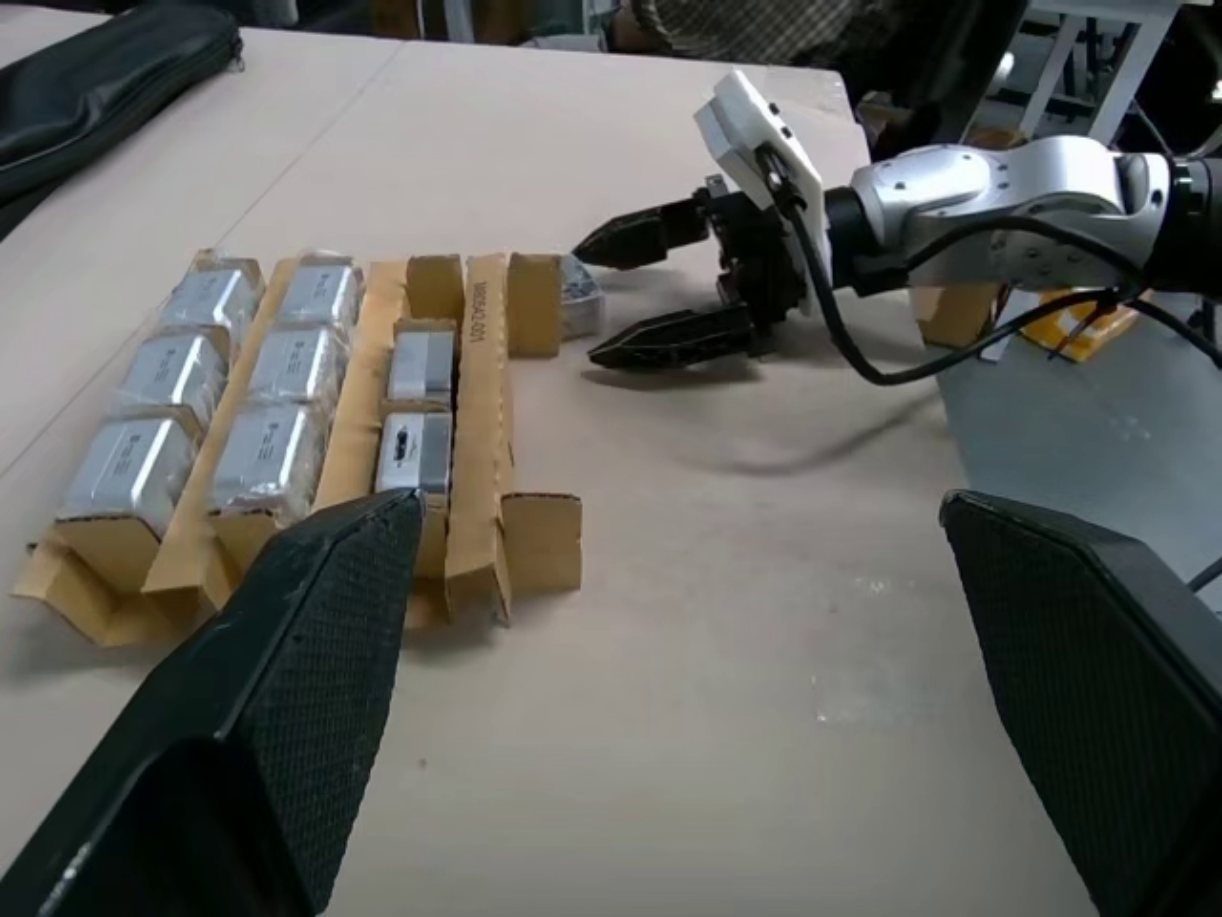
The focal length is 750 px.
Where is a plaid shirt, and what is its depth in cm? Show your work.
Pixel: (812, 33)
Opposite edges: (650, 32), (894, 32)
Size in pixels = 894 - 650 = 244 px
True size ≈ 28.4 cm
Distance from the camera = focal length * true size / size in pixels = 750 * 28.4 / 244 = 87.3 cm
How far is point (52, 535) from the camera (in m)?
0.230
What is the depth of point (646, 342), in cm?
33.4
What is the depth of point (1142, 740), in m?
0.063
